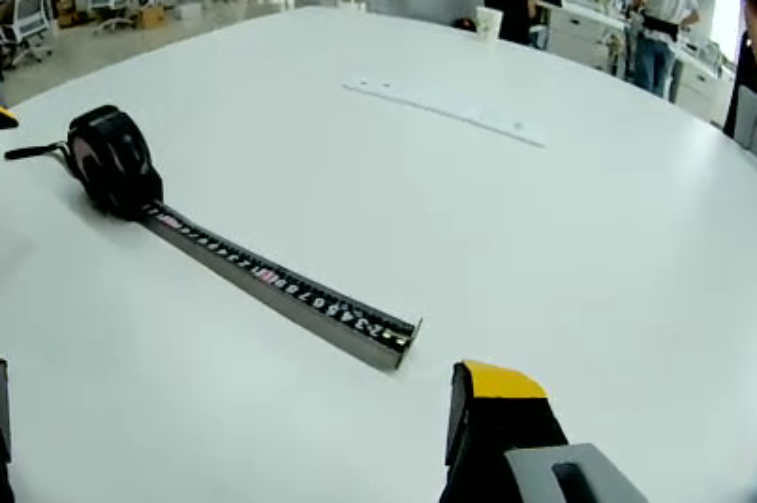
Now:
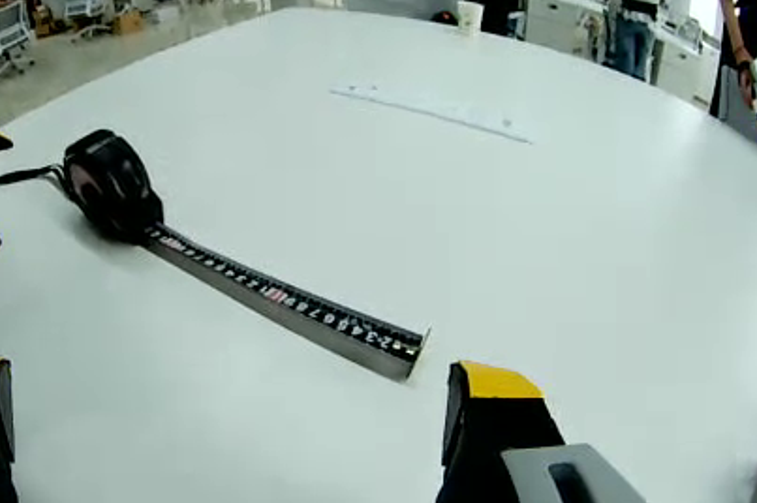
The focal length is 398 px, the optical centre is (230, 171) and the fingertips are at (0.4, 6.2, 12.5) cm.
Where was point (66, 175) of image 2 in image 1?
[70, 150]
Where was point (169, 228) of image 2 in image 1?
[167, 205]
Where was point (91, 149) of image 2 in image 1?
[94, 122]
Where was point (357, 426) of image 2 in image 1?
[341, 416]
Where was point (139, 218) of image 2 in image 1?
[138, 195]
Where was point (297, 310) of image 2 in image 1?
[287, 292]
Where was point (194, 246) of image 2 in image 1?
[190, 225]
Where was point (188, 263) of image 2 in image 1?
[183, 241]
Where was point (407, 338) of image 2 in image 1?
[398, 328]
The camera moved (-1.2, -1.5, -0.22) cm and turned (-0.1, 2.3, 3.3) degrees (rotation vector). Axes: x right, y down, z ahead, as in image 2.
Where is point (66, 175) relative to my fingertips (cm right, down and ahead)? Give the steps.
Same point in image 1: (70, 150)
Lens distortion: too large to triangulate
Depth by eye ≈ 33.8 cm
Right of the camera ≈ -14.8 cm
Down from the camera ≈ 0.3 cm
From the fingertips = (right, down, depth) - fingertips = (-14.8, 0.3, 33.8) - (0.4, 6.2, 12.5) = (-15.2, -5.9, 21.3) cm
Is that point where the fingertips would close? no
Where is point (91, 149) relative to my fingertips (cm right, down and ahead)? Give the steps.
Same point in image 1: (94, 122)
Lens distortion: small
Corrected for the turn = (94, 122) rotated by (0.1, -2.3, -3.3) degrees = (73, 129)
Disparity in y = 129 - 149 = -20 px
Pixels from centre = 129 - 171 = -42 px
Depth = (focal length · move down - pixels from centre · move ahead) / disparity = (398 · (-1.5) - (-42) · (-0.22)) / (-20) = (-597 - 9.24) / (-20) = -606.24 / (-20) = 30.3 cm
Right of the camera ≈ -11.1 cm
Down from the camera ≈ -1.8 cm
From the fingertips = (right, down, depth) - fingertips = (-11.1, -1.8, 30.3) - (0.4, 6.2, 12.5) = (-11.5, -8.0, 17.8) cm
Is that point where the fingertips would close? no
